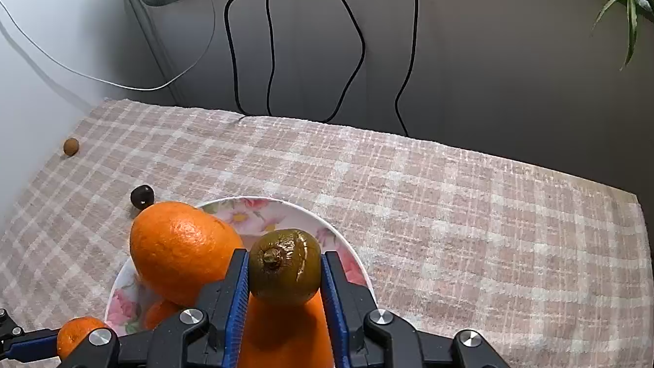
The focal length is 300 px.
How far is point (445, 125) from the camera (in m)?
0.375
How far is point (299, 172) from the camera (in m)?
0.270
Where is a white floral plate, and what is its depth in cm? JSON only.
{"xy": [336, 239], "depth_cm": 18.4}
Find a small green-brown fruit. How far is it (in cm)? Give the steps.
Position in the image: (286, 265)
Opposite edges: (285, 229), (285, 305)
Size in the image = 305 - 229 = 76 px
Actual size ≈ 3.0 cm
Depth = focal length · actual size / size in the image = 300 · 3.0 / 76 = 11.8 cm
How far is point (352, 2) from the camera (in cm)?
31.4
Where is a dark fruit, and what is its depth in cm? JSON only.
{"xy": [143, 196], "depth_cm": 26.9}
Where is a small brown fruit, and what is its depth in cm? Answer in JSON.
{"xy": [71, 147], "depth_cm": 37.6}
